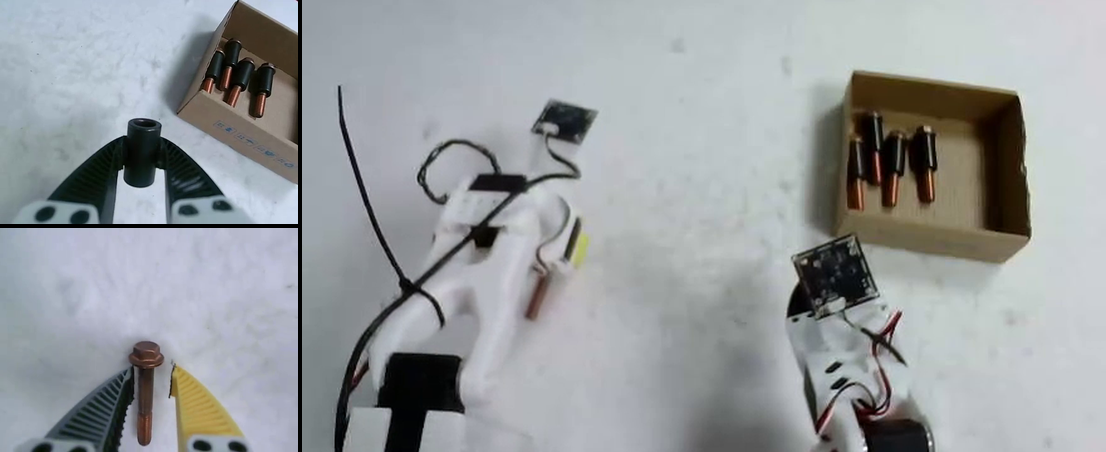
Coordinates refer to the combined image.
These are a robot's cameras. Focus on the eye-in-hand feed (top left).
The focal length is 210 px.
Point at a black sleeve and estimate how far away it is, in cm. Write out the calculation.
Pixel: (142, 156)
Edges: (144, 118), (144, 187)
Size in the image = 187 − 118 = 69 px
True size ≈ 4.1 cm
Depth = focal length × true size / size in the image = 210 × 4.1 / 69 = 12.5 cm
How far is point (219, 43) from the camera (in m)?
0.266
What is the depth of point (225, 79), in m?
0.232
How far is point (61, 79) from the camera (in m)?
0.218
